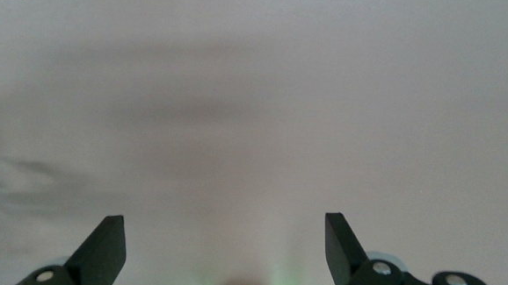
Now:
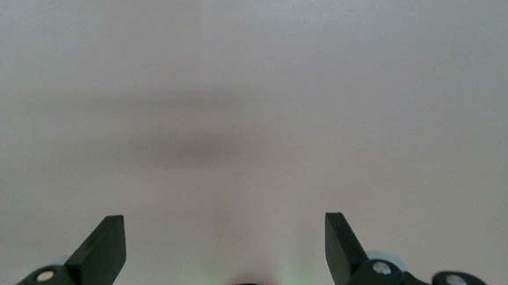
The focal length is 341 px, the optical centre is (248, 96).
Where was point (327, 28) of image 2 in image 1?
[317, 32]
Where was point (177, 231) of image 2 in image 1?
[167, 238]
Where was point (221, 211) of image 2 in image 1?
[209, 219]
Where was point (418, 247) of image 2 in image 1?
[411, 252]
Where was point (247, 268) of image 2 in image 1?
[238, 272]
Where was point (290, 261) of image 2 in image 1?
[281, 266]
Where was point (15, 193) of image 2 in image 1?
[2, 203]
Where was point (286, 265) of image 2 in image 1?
[277, 269]
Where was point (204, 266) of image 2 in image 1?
[195, 270]
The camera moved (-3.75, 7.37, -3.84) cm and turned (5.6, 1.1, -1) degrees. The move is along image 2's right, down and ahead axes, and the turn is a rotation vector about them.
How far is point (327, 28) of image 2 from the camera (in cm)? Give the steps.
Same point in image 1: (317, 32)
Lens distortion: small
Corrected for the turn = (317, 32) rotated by (-5.6, -1.1, 1) degrees = (310, 67)
Parallax in y = 67 - 28 = 39 px
Pixels from centre = 67 - 96 = -29 px
Depth = (focal length * move down - pixels from centre * move ahead) / parallax = (341 * 7.37 - (-29) * (-3.84)) / 39 = (2513.17 - 111.36) / 39 = 2401.81 / 39 = 61.6 cm
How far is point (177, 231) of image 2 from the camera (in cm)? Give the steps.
Same point in image 1: (167, 238)
Lens distortion: small
Corrected for the turn = (167, 238) rotated by (-5.6, -1.1, 1) degrees = (153, 278)
Parallax in y = 278 - 231 = 47 px
Pixels from centre = 278 - 96 = 182 px
Depth = (focal length * move down - pixels from centre * move ahead) / parallax = (341 * 7.37 - 182 * (-3.84)) / 47 = (2513.17 - (-698.88)) / 47 = 3212.05 / 47 = 68.3 cm
